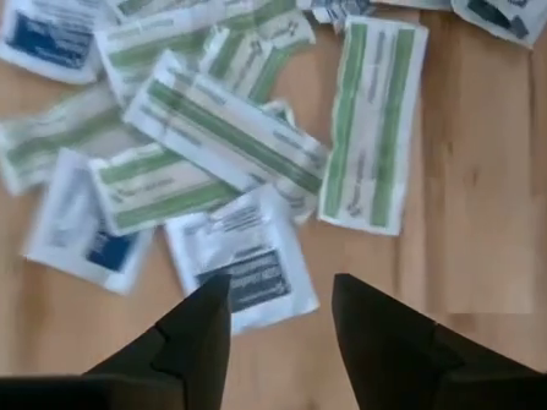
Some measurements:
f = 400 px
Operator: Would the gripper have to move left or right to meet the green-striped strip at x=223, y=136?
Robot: left
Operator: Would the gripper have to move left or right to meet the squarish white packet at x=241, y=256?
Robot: left
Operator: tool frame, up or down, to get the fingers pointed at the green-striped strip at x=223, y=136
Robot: up
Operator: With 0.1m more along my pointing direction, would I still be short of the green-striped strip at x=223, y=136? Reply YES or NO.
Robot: NO
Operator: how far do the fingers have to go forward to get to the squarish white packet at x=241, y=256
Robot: 2.1in
